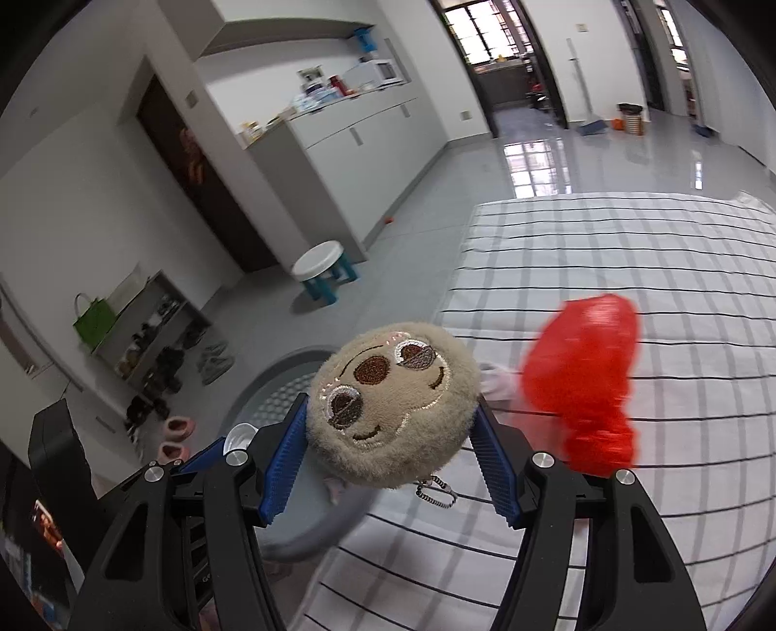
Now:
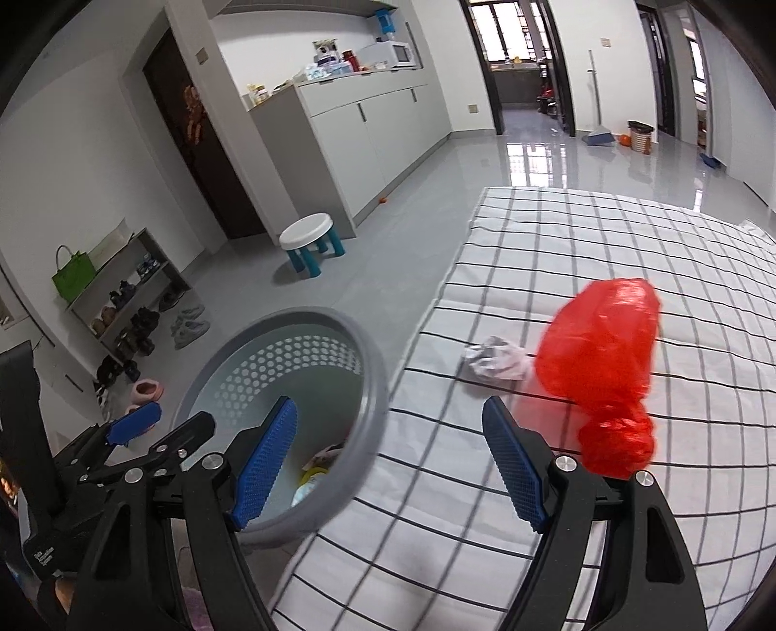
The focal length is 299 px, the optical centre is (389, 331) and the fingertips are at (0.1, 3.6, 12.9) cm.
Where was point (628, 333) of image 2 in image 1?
[600, 350]
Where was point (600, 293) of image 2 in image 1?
[574, 313]
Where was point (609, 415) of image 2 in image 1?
[588, 428]
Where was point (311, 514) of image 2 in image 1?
[332, 528]
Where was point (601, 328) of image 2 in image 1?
[574, 347]
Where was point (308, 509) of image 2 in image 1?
[329, 524]
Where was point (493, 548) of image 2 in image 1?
[490, 552]
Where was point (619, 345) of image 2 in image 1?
[592, 362]
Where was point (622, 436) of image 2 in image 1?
[602, 446]
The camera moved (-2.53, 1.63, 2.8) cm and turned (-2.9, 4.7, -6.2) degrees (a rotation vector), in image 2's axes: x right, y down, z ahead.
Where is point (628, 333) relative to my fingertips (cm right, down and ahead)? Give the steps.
Same point in image 1: (600, 350)
Lens distortion: too large to triangulate
Estimated depth ~ 13.0 cm
Right of the camera ~ 13.7 cm
Down from the camera ~ 0.1 cm
Offset = (right, down, depth) - fingertips = (13.7, 0.1, 13.0) - (0.1, 3.6, 12.9) = (13.6, -3.5, 0.1) cm
Between the fingers? no
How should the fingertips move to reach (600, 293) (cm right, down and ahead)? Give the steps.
Same point in image 1: (574, 313)
Lens distortion: too large to triangulate
Estimated depth ~ 16.1 cm
Right of the camera ~ 14.0 cm
Down from the camera ~ -2.5 cm
Offset = (right, down, depth) - fingertips = (14.0, -2.5, 16.1) - (0.1, 3.6, 12.9) = (13.9, -6.1, 3.2) cm
Between the fingers? no
